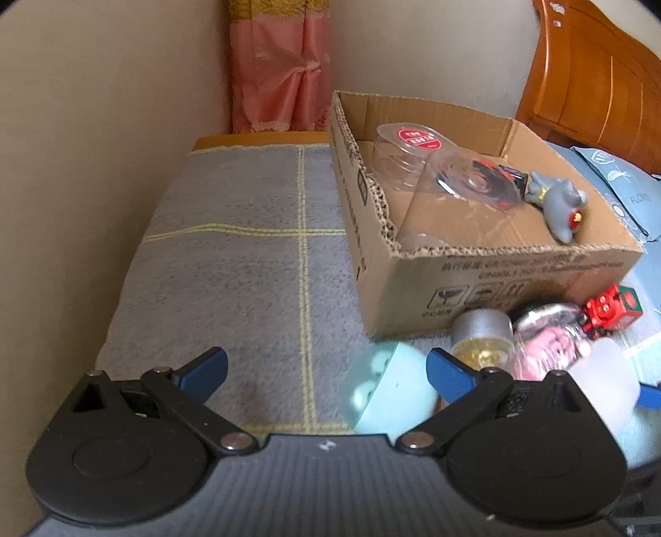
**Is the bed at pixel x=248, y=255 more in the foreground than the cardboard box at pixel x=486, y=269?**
No.

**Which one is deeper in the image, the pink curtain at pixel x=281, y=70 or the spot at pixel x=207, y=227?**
The pink curtain at pixel x=281, y=70.

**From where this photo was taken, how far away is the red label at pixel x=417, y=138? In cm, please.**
Roughly 25.2cm.

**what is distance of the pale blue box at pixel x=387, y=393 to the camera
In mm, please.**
Roughly 144mm.

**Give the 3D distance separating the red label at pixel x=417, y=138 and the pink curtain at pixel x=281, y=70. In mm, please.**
Roughly 484mm.

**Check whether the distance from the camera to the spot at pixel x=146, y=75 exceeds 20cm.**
Yes.

